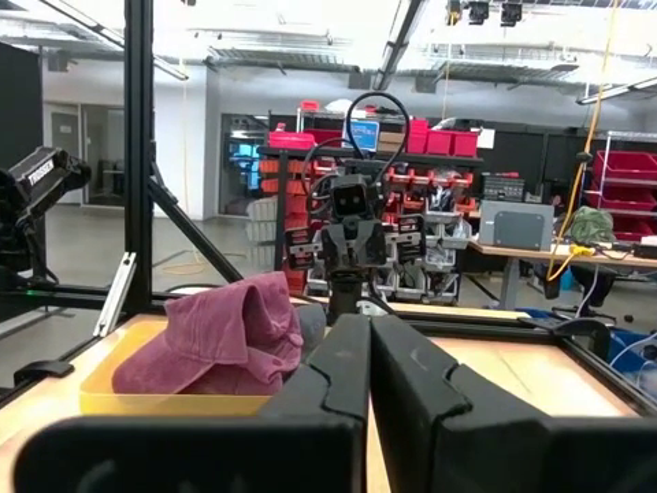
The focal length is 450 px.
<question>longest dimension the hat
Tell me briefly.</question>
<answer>About 173 mm.</answer>
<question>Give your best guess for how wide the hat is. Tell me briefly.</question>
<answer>Roughly 88 mm.</answer>
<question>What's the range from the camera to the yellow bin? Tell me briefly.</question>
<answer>Estimated at 377 mm.</answer>
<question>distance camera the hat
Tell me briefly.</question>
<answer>About 372 mm.</answer>
